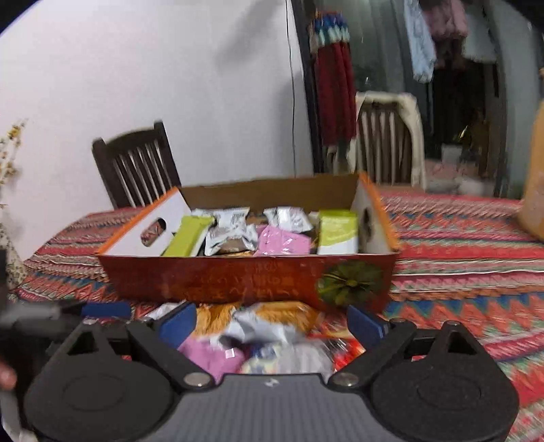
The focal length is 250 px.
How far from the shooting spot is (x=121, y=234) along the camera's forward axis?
29.2cm

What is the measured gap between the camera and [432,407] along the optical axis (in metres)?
0.039

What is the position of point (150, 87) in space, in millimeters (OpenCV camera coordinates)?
(-547, -711, 872)

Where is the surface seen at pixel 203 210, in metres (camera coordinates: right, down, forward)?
(-0.120, -0.061, 0.427)

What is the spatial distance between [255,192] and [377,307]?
272 millimetres

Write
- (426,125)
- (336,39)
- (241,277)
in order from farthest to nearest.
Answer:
(426,125), (336,39), (241,277)

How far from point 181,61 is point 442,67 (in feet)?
9.399

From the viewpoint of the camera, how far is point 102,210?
728mm

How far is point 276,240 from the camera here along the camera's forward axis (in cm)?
31.1

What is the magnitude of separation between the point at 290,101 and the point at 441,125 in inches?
92.20

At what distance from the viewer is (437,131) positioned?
2507 millimetres

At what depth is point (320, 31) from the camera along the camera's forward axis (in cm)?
88.8

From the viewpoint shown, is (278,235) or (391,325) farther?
(278,235)

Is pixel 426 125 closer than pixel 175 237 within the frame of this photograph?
No

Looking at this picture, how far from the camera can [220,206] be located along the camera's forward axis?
0.430 meters

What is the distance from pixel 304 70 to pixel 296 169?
0.710 m

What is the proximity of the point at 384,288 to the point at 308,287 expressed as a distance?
0.217 ft

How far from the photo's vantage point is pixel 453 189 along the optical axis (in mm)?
2114

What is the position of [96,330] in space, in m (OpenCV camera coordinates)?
(-0.064, 0.030, 0.071)

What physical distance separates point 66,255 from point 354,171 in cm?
128.5

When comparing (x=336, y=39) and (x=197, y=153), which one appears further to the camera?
(x=197, y=153)

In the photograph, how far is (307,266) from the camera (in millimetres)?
198

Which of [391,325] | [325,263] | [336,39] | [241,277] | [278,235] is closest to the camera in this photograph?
[391,325]
